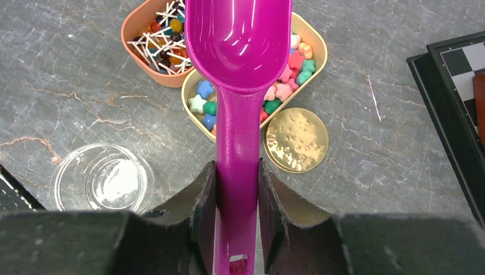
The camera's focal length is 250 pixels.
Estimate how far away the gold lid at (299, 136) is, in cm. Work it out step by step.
Physical size ≈ 8.3 cm
Opposite edges: (274, 162), (318, 118)
Size in the image = √((318 − 274)² + (162 − 118)²) = 62 px
Distance from the camera = focal length × physical size / size in the image = 250 × 8.3 / 62 = 33.5 cm
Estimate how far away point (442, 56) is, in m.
0.332
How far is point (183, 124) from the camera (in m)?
0.313
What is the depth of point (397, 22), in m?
0.380
